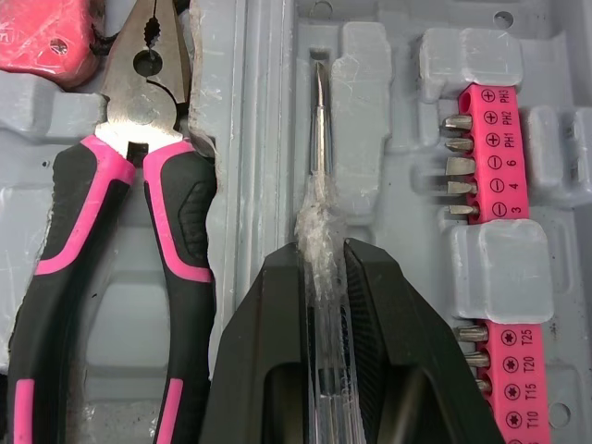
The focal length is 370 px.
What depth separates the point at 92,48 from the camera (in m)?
0.124

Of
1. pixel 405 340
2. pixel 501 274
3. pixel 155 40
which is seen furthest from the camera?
pixel 155 40

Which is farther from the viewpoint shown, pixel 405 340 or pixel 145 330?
pixel 145 330

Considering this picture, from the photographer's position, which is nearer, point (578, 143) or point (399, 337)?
point (399, 337)

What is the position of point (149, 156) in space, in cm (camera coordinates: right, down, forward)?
(-4.5, -2.0, 11.1)

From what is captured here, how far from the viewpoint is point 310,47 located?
125mm

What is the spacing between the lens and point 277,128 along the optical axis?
0.356 ft

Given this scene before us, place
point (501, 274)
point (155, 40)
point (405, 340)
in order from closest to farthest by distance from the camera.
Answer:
point (405, 340) → point (501, 274) → point (155, 40)

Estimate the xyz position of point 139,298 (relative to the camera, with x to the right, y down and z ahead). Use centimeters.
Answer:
(-4.8, 2.3, 11.0)

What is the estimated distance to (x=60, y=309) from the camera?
0.102m

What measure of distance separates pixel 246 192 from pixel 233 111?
1.06 inches

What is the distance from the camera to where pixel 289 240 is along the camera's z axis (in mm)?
102

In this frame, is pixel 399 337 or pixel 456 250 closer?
pixel 399 337

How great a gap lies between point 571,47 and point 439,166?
0.068m

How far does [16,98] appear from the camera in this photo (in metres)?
0.119

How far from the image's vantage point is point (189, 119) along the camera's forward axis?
11.5 centimetres

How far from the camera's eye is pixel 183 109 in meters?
0.120

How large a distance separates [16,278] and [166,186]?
5.4 centimetres

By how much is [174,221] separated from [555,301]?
0.419ft

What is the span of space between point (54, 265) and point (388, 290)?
0.093 m

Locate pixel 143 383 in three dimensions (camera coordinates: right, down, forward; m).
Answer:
(-0.045, 0.048, 0.105)

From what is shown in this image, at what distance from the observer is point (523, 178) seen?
11.4 centimetres

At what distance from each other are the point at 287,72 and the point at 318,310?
73 millimetres
